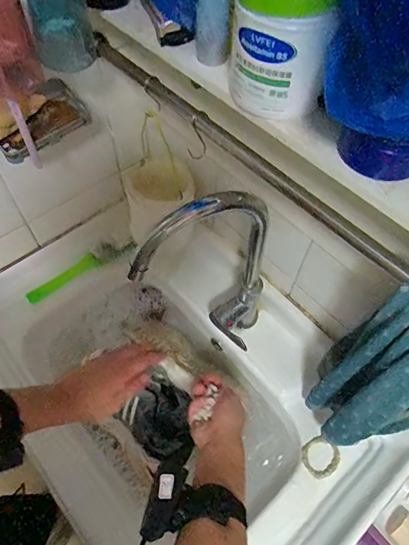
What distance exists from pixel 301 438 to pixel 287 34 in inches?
22.06

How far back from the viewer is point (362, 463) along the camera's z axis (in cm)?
61.9

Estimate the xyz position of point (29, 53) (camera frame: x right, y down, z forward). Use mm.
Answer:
(-189, -237, 440)

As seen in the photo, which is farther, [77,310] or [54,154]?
[77,310]

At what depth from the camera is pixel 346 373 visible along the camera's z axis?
0.50 meters

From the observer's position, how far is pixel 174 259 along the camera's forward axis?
2.613ft

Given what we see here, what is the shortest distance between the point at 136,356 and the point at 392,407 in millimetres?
319

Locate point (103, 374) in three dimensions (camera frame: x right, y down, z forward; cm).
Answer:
(-13.2, 13.2, 52.9)

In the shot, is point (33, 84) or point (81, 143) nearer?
point (33, 84)

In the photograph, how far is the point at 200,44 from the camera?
16.78 inches

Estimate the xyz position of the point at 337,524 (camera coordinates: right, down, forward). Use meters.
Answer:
(0.184, 0.348, 0.562)

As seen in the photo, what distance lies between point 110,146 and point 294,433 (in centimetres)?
56.9

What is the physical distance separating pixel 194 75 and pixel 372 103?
190 millimetres

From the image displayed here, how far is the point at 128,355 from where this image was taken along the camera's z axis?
0.55 m

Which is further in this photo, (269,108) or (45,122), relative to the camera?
(45,122)

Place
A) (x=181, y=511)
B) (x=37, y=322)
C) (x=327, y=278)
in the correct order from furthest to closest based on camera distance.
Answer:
(x=37, y=322) → (x=327, y=278) → (x=181, y=511)

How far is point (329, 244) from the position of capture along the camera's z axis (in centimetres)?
59.0

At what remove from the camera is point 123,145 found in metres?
0.72

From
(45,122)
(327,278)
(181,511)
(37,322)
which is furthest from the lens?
(37,322)

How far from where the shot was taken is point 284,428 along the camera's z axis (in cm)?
67.2

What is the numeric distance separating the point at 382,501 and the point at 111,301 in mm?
553

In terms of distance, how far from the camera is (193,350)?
805mm

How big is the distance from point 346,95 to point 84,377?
0.43 metres
